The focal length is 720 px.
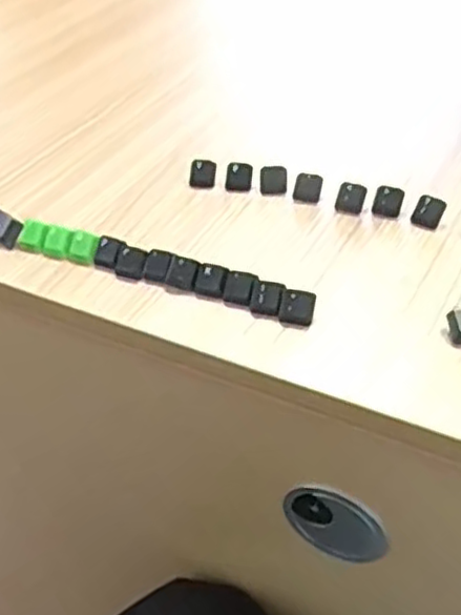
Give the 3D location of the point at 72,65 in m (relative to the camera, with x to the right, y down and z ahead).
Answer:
(-0.146, -0.224, 0.681)

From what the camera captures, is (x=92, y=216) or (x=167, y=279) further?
(x=92, y=216)

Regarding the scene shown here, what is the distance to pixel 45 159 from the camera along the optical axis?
21.44 inches

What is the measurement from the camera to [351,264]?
42.0 cm

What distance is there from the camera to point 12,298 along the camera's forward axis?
1.441ft

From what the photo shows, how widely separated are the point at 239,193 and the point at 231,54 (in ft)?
0.807

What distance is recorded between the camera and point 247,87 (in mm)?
633

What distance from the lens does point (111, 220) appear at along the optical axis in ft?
1.589

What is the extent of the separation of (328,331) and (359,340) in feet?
0.057

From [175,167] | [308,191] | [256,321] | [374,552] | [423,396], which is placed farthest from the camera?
[175,167]

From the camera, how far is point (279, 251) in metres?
0.430

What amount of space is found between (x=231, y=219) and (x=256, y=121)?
0.158 m

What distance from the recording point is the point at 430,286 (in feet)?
1.303

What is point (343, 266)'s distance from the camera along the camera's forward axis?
1.370 feet

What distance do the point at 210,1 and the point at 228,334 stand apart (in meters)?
0.547

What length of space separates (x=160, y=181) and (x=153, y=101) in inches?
5.38

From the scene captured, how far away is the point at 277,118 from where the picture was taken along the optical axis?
61.6cm

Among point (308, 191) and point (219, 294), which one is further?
point (308, 191)

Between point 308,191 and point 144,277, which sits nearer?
point 144,277

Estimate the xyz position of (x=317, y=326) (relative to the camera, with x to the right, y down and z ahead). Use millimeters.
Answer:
(46, 10, 379)

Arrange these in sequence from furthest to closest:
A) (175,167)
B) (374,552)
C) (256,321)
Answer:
1. (175,167)
2. (374,552)
3. (256,321)

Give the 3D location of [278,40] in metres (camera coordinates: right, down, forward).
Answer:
(0.052, -0.285, 0.780)

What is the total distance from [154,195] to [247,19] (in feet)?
1.277
